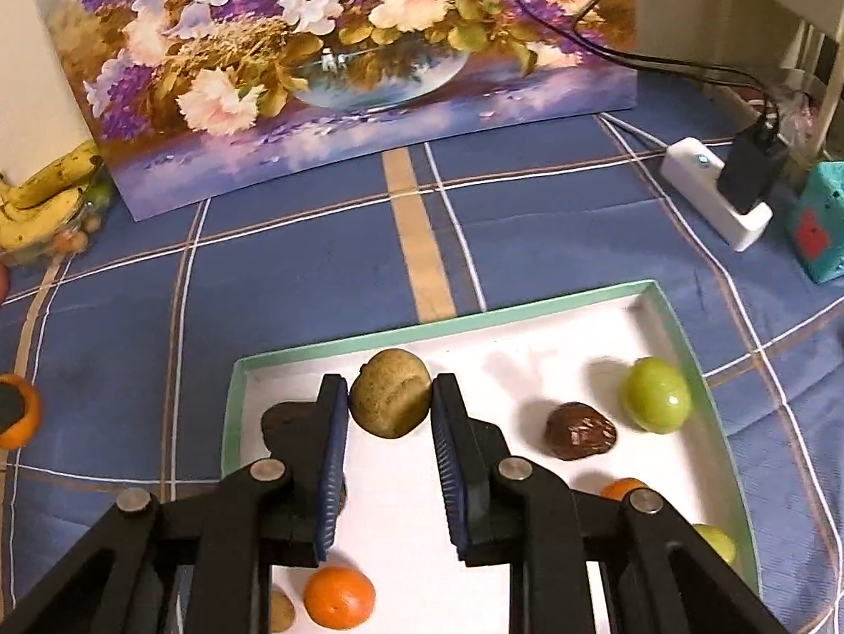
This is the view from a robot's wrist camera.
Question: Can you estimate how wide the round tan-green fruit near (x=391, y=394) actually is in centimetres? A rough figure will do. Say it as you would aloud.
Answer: two centimetres

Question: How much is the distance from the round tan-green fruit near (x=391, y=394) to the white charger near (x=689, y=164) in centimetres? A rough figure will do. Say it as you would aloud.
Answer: thirty-seven centimetres

